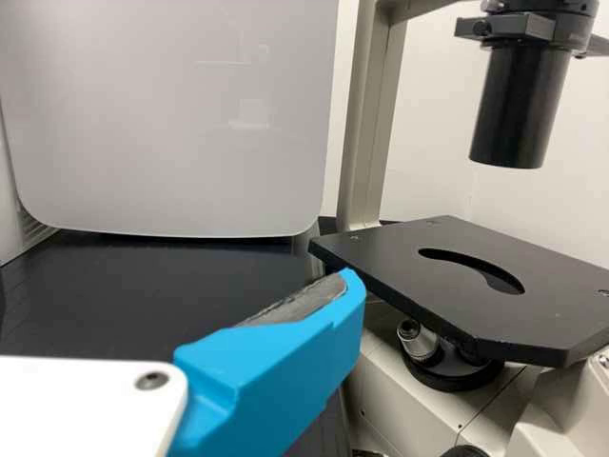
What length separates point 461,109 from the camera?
0.720m

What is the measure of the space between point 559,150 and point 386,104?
446 millimetres

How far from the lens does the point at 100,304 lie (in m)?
0.322

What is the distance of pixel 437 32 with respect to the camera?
2.217ft

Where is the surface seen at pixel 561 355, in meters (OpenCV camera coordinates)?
(0.143, 0.071, 0.239)

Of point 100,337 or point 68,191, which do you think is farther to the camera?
point 68,191

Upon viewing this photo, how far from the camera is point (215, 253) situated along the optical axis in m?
0.408

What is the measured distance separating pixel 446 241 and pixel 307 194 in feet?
0.436

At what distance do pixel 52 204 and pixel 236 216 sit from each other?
16.4cm

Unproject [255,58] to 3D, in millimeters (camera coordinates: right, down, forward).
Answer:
(-39, -135, 342)

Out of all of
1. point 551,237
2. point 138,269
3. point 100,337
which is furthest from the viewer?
point 551,237

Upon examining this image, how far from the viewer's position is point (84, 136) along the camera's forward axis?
14.42 inches

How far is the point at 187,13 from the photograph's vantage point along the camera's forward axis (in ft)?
1.093

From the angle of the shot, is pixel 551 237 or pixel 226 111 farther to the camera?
pixel 551 237

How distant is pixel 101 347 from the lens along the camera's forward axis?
10.89 inches

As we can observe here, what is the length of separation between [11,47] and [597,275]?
0.494 m

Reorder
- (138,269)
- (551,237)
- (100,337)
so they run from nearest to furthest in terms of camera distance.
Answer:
(100,337) < (138,269) < (551,237)

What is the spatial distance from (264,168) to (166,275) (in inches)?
4.86

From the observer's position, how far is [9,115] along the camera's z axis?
35.9 cm

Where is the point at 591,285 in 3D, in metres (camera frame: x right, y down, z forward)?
(0.211, 0.042, 0.316)

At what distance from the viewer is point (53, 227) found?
398mm

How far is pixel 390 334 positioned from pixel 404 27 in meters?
0.278

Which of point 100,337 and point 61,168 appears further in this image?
point 61,168
